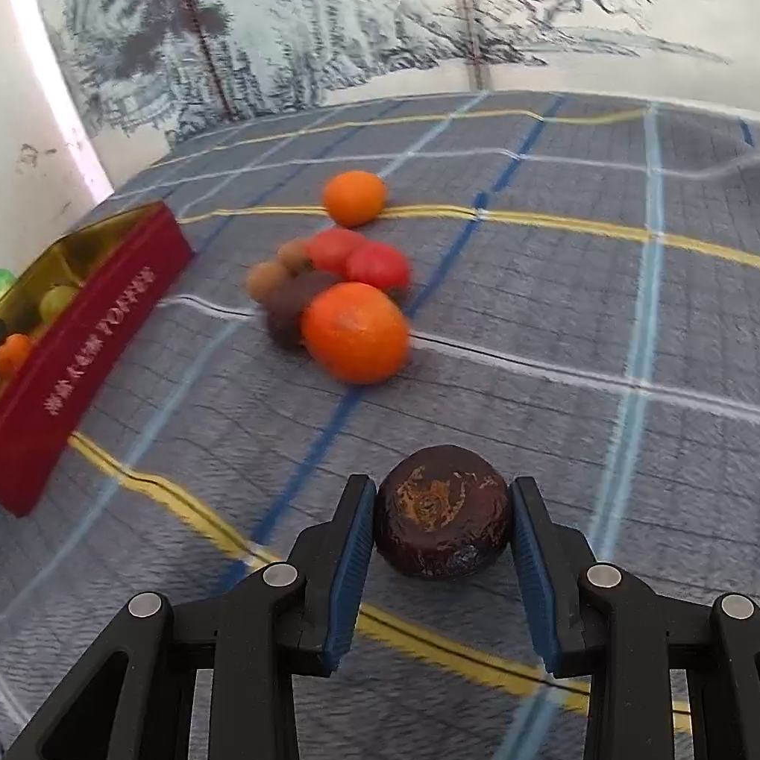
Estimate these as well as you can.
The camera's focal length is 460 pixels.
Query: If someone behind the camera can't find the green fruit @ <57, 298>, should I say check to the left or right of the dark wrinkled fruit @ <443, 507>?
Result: left
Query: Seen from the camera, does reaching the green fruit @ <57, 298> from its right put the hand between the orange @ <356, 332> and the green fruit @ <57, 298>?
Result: yes
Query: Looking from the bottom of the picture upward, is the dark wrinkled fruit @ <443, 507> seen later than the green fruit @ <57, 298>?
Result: no
